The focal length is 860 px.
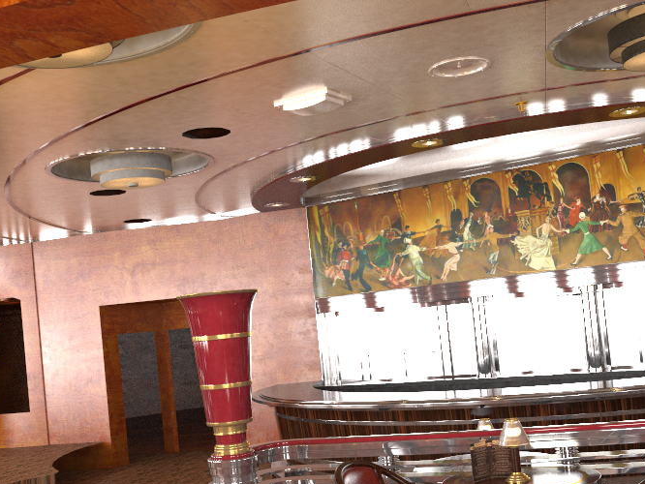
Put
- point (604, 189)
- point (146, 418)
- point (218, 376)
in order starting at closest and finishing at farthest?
point (218, 376) < point (604, 189) < point (146, 418)

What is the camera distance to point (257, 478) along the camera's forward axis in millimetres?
3973

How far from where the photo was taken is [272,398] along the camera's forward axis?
9911mm

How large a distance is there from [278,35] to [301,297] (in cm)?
728

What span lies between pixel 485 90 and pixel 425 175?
4298 millimetres

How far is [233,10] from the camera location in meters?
1.71

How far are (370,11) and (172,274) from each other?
846 centimetres

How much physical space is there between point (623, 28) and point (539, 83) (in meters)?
1.21

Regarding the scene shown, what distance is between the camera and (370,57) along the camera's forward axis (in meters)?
5.93

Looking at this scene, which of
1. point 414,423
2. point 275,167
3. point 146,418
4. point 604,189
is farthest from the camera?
point 146,418

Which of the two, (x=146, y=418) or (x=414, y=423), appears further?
(x=146, y=418)

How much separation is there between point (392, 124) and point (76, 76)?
10.4ft

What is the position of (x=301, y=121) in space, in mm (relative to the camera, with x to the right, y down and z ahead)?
(-180, -1042, 7539)

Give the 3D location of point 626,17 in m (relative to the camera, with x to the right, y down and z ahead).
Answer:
(2.17, -1.60, 6.24)

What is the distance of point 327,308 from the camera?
12182mm

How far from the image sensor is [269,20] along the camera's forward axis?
5.06 metres

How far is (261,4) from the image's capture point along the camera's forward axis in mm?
1693

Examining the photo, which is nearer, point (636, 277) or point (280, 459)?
point (280, 459)

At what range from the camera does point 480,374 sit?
10941mm

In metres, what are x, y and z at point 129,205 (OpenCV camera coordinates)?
(-2.49, -0.46, 11.15)

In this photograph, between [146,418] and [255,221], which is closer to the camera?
[255,221]

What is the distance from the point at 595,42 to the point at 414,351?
589cm

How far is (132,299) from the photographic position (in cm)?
1295
